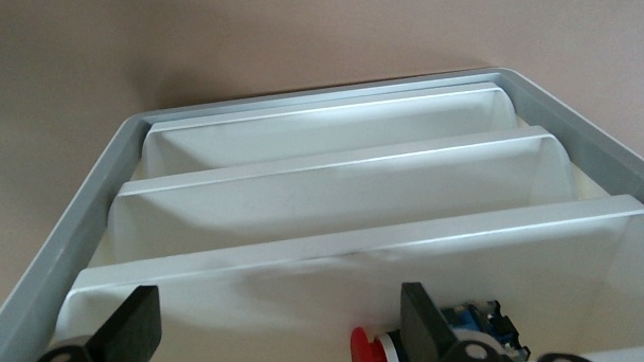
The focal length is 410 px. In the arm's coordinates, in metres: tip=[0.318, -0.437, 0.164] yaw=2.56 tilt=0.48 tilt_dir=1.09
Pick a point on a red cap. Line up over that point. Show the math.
Red cap: at (370, 361)
Where the gripper would land: (282, 273)
Gap right in the picture: about 0.037 m
Gap up in the picture: about -0.049 m
Picture right, in the arm's axes = (cos(yaw), sin(yaw)) = (cos(2.56), sin(2.56)) = (-0.836, 0.549)
Picture up, in the arm's axes = (-sin(yaw), cos(yaw)) = (-0.549, -0.836)
Move = gap right * picture right + gap up * picture up = 0.037 * (-0.836, 0.549) + (-0.049) * (-0.549, -0.836) = (-0.004, 0.061) m
Goal = tip + move = (0.318, -0.437) + (-0.004, 0.061) = (0.314, -0.376) m
Distance to move = sqrt((-0.004)^2 + 0.061^2) = 0.061 m
Already lined up (within 0.02 m)? 0.061 >= 0.02, so no
